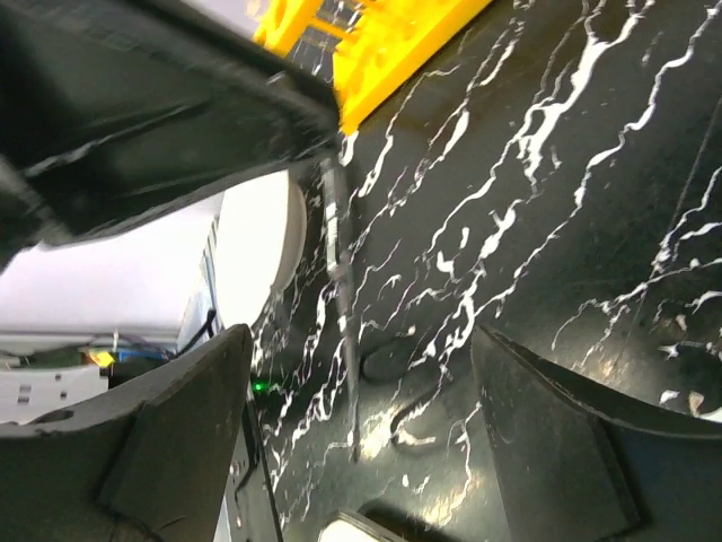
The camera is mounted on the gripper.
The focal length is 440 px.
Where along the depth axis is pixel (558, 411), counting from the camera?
Its depth is about 0.082 m.
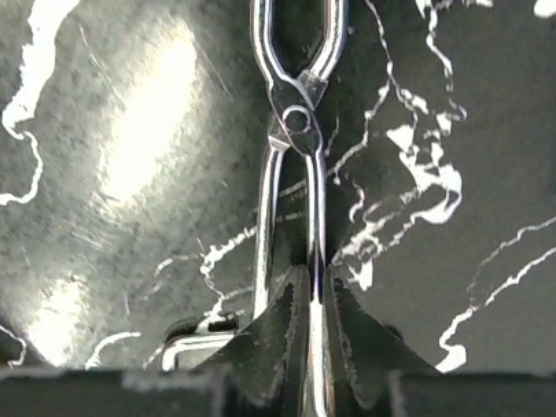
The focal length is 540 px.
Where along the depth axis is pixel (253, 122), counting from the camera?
Its depth is about 0.127 m.
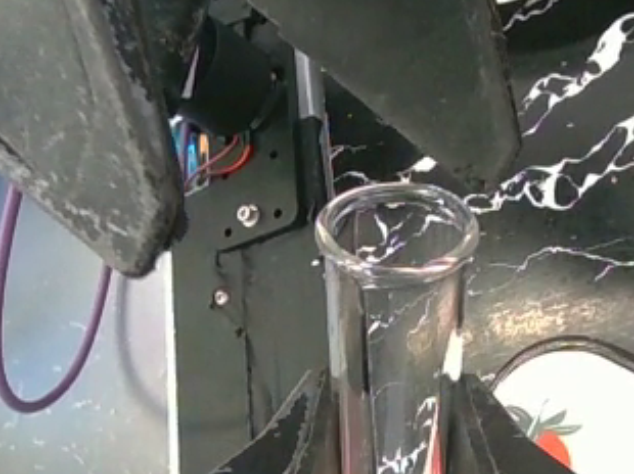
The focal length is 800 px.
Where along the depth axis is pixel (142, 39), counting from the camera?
Its depth is about 0.091 m.
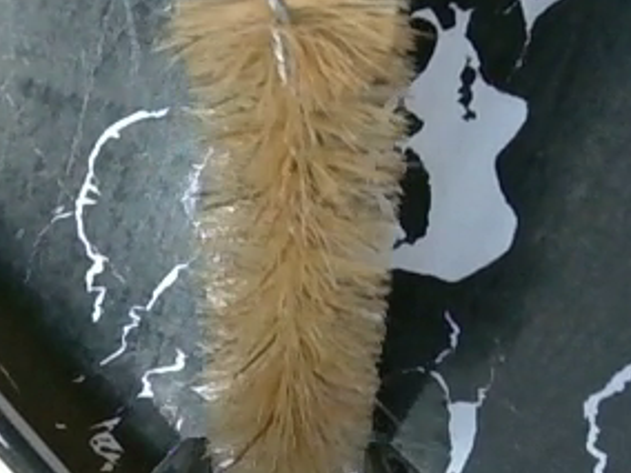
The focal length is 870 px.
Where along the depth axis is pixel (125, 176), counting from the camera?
Its depth is about 0.132 m.
